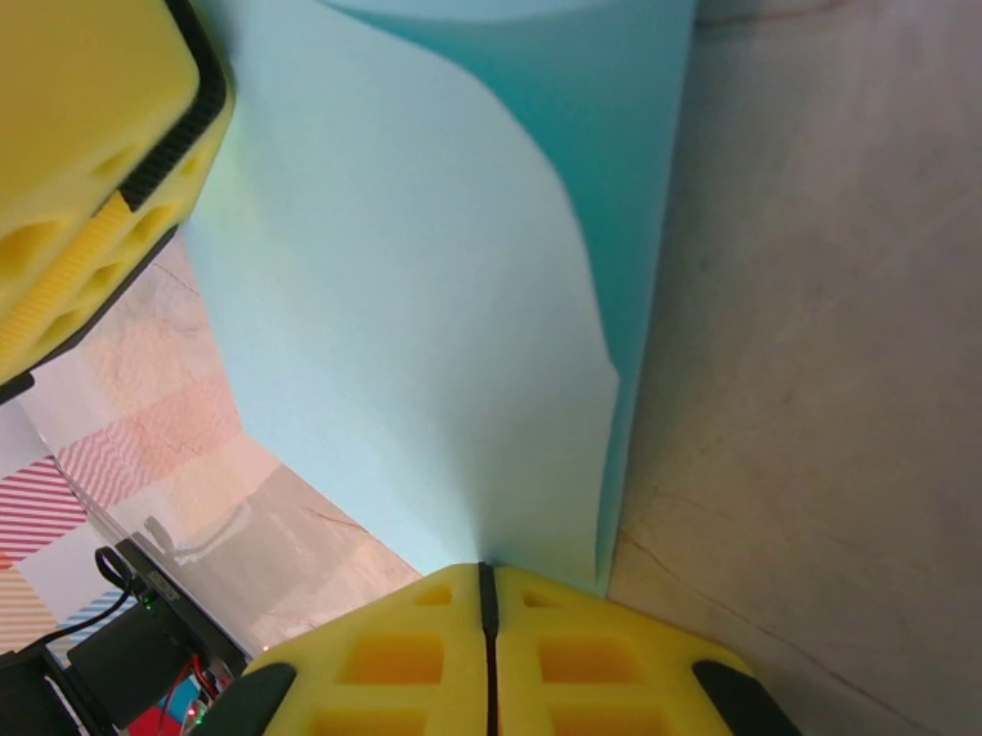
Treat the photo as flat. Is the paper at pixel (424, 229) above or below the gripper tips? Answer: above
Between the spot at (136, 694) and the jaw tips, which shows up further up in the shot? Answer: the jaw tips
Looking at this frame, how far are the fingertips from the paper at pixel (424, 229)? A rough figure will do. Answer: 6 cm
